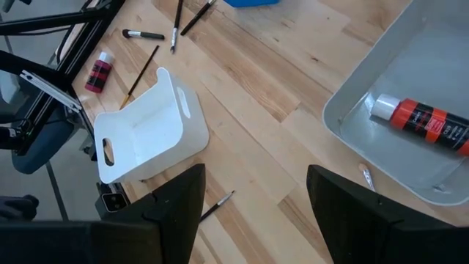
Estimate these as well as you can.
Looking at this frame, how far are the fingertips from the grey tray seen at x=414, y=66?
approx. 11.6 in
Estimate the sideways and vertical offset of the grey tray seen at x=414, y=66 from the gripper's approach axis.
right: 8.2 in, up: 1.2 in
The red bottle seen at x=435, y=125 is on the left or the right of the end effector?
right
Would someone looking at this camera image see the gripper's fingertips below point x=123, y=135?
yes
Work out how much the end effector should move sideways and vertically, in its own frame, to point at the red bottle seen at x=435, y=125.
right: 7.7 in, down: 0.9 in
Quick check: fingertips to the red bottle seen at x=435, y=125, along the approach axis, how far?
approx. 5.3 in
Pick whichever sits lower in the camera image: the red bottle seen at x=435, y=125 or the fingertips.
the fingertips
